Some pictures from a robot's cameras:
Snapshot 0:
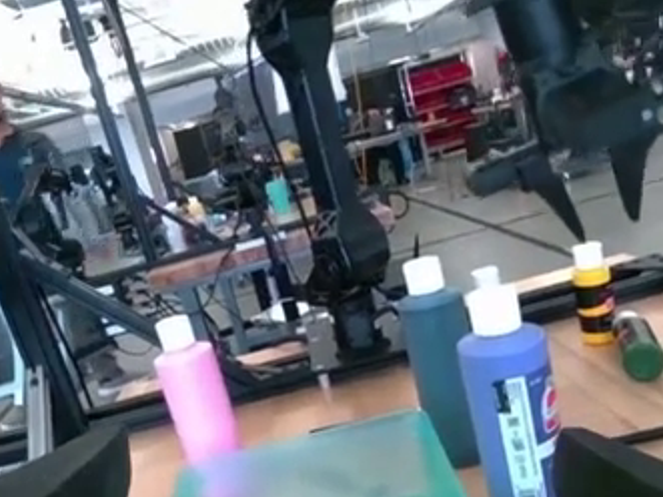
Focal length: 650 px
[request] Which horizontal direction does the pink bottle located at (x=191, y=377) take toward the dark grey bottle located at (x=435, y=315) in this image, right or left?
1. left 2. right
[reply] 2. right
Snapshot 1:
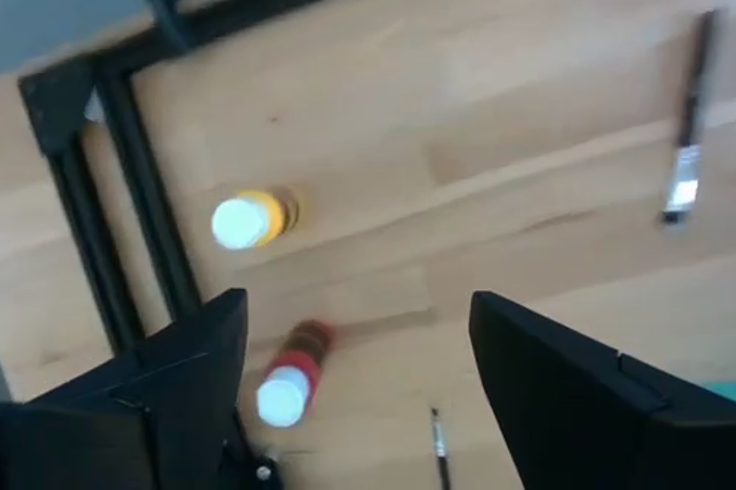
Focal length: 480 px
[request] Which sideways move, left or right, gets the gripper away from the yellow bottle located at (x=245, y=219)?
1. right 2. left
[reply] 1. right
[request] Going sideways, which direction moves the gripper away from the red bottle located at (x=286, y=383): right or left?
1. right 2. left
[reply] 1. right
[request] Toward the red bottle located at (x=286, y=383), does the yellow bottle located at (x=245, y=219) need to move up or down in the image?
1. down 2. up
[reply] 1. down
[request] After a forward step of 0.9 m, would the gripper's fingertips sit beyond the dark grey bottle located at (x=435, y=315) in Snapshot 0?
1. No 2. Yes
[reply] 2. Yes
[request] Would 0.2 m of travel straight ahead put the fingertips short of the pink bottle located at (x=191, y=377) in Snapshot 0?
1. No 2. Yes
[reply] 2. Yes
